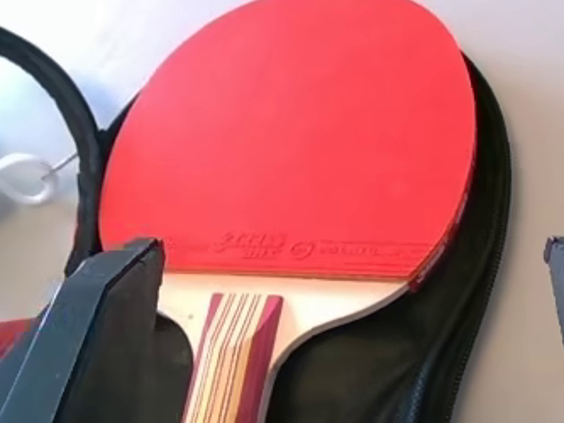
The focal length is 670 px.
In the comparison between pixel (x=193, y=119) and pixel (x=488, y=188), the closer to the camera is pixel (x=488, y=188).
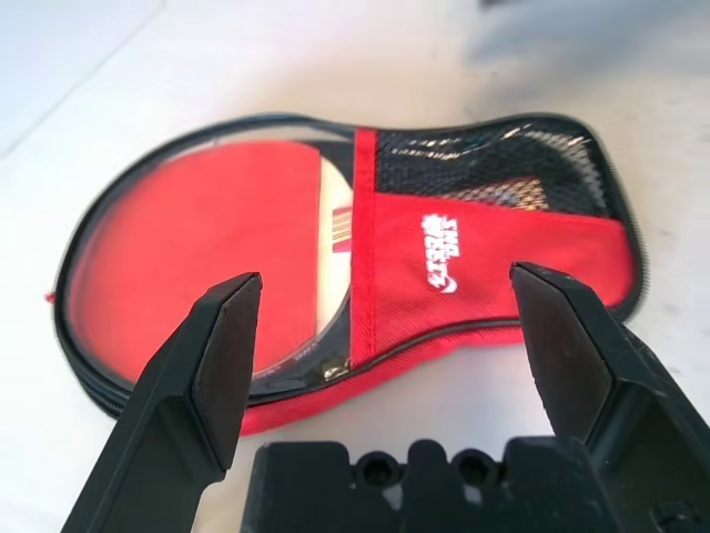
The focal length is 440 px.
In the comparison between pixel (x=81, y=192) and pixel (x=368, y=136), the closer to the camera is pixel (x=368, y=136).
